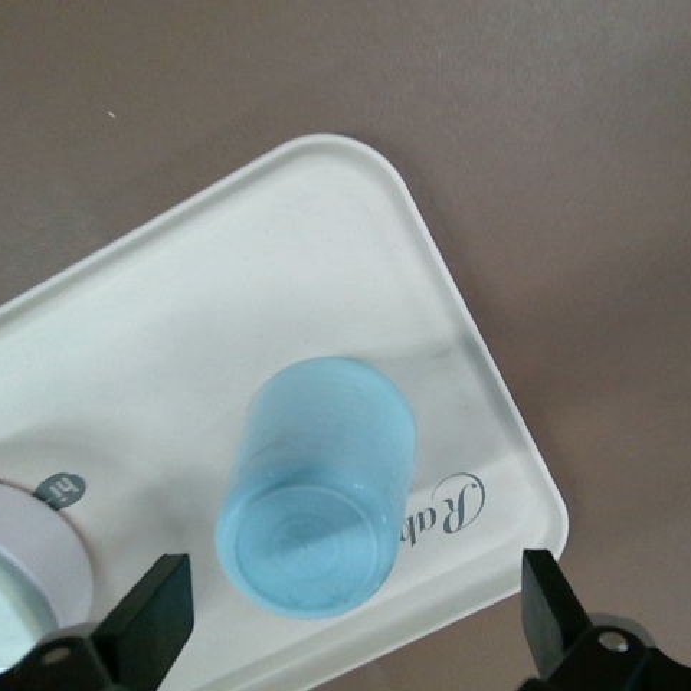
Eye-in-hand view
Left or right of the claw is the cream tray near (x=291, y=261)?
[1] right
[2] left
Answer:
2
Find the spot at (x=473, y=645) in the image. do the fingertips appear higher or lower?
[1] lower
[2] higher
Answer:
2
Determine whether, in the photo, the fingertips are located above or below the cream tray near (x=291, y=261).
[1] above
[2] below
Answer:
2
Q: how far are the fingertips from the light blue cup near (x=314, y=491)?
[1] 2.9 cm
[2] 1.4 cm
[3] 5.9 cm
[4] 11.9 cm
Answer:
1
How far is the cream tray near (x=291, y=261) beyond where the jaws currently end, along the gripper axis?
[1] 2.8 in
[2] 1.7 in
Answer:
1
